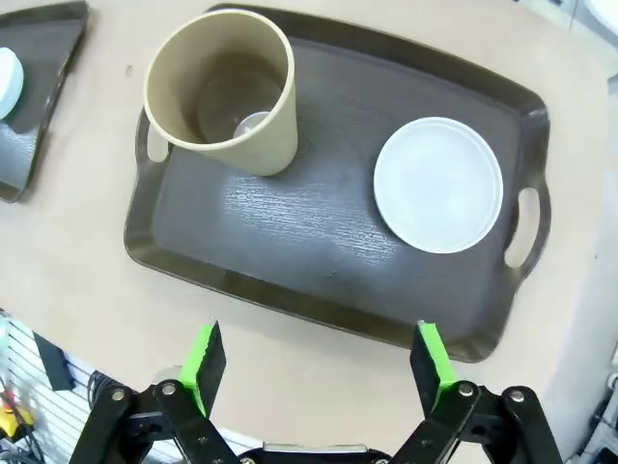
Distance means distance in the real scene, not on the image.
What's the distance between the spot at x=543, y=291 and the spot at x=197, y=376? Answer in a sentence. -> distance from the spot at x=543, y=291 to the spot at x=197, y=376 is roughly 371 mm
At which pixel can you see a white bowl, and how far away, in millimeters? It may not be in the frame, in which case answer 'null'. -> x=439, y=185, 321 mm
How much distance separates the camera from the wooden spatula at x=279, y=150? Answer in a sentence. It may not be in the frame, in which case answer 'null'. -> null
